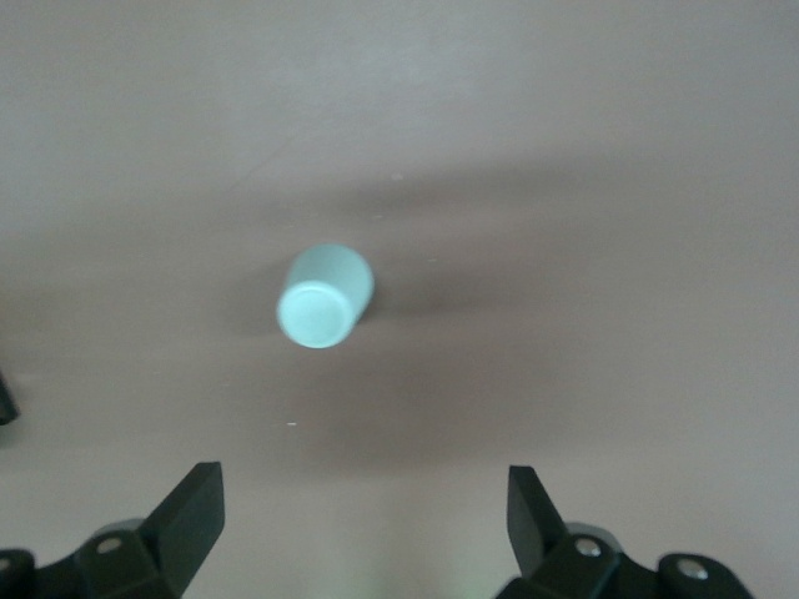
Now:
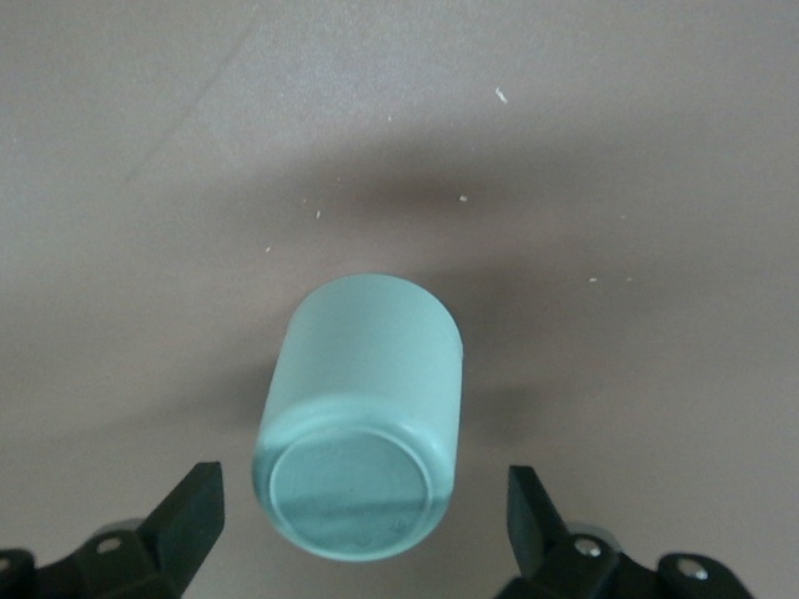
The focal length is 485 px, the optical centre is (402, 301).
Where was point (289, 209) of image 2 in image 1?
[301, 210]
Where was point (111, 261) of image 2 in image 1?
[216, 222]
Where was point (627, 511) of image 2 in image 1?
[445, 377]
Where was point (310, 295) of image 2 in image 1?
[305, 249]
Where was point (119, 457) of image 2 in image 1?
[199, 318]
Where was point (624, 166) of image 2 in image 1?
[446, 212]
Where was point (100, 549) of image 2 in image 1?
on the gripper
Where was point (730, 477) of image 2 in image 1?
[494, 364]
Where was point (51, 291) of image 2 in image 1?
[185, 232]
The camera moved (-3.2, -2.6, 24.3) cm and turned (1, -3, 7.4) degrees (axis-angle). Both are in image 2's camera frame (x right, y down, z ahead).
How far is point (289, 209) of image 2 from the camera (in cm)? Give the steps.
Same point in image 1: (301, 210)
Lens distortion: small
Without the rotation = (301, 210) rotated by (-1, 3, -7.4) degrees = (317, 232)
Parallax in x = 317 - 289 = 28 px
Pixels from centre = 317 - 402 = -85 px
Depth = (focal length · move right - pixels from centre · move ahead) / parallax = (485 · (-3.2) - (-85) · 24.3) / 28 = (-1552 - (-2065.5)) / 28 = 513.5 / 28 = 18.3 cm
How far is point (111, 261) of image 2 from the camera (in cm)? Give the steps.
Same point in image 1: (216, 222)
Lens distortion: small
Without the rotation = (216, 222) rotated by (-1, 3, -7.4) degrees = (237, 254)
Parallax in x = 237 - 111 = 126 px
Pixels from centre = 237 - 402 = -165 px
Depth = (focal length · move right - pixels from centre · move ahead) / parallax = (485 · (-3.2) - (-165) · 24.3) / 126 = (-1552 - (-4009.5)) / 126 = 2457.5 / 126 = 19.5 cm
